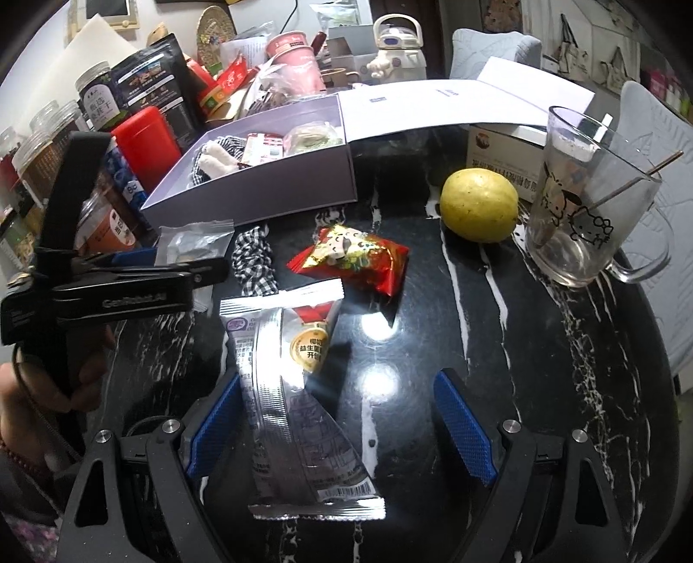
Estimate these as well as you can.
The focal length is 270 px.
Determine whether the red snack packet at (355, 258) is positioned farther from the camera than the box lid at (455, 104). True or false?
false
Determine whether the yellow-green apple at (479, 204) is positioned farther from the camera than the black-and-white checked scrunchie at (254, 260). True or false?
false
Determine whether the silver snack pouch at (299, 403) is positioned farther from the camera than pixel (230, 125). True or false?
false
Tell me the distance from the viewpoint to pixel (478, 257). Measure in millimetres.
approximately 174 mm
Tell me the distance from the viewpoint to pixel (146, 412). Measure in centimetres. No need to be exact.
approximately 15 cm
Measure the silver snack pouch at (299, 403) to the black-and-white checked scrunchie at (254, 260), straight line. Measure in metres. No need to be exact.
approximately 0.11 m
